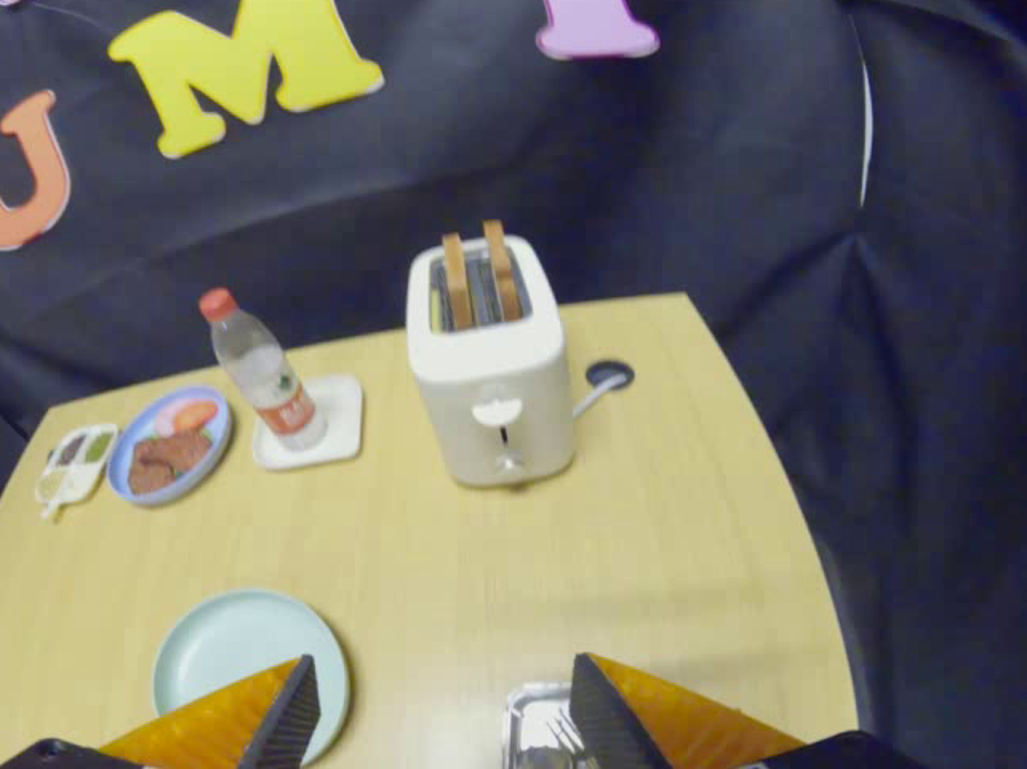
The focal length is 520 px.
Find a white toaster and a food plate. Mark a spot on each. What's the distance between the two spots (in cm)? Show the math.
White toaster: at (493, 381), depth: about 38.1 cm
Food plate: at (171, 446), depth: about 61.0 cm
Offset across the image: about 39.9 cm
Depth offset = 61.0 - 38.1 = 22.9 cm
Distance = sqrt(offset across the image^2 + depth offset^2) = sqrt(39.9^2 + 22.9^2) = 46.0 cm
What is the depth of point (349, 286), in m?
0.771
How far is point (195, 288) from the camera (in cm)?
74.8
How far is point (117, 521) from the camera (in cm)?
57.8
